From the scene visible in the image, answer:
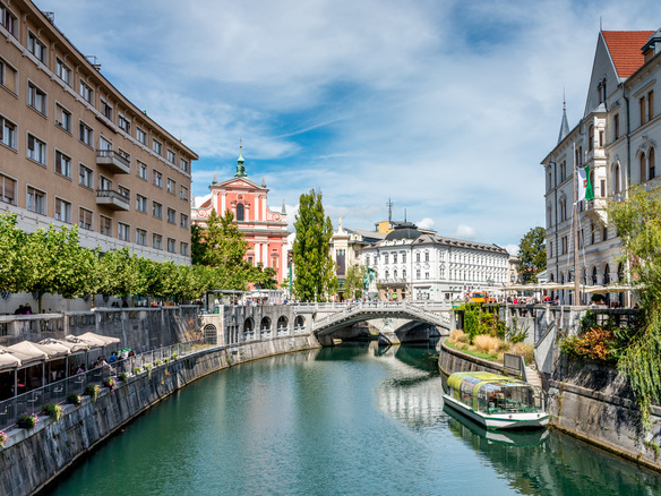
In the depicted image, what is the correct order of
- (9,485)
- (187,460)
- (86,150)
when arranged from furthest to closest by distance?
1. (86,150)
2. (187,460)
3. (9,485)

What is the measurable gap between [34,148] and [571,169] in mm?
45492

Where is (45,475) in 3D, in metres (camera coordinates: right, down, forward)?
(-9.92, 7.93, 23.34)

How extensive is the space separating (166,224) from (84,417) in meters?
38.9

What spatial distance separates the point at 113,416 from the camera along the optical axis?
32.3m

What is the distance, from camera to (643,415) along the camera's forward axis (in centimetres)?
2435

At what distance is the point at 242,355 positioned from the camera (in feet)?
211

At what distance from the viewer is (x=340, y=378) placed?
55258 mm

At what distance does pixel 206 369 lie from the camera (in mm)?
53963

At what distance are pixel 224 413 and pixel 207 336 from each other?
24.1m

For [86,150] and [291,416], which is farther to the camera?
[86,150]

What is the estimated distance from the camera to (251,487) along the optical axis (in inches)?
1006

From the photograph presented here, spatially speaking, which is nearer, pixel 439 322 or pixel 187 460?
pixel 187 460

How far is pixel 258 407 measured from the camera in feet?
138

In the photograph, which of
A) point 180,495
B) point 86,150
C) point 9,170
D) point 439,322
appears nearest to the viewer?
point 180,495

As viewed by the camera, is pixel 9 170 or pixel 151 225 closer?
pixel 9 170

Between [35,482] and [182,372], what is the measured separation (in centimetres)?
2516

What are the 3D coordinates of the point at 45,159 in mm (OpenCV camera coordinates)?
(-18416, -5761, 43318)

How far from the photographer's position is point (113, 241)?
2111 inches

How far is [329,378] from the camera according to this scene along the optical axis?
5521 centimetres

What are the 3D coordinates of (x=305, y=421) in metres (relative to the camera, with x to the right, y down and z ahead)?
(-1.46, 10.09, 37.95)

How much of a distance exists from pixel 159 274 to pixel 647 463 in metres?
36.4

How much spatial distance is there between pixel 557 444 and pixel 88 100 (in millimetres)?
40778
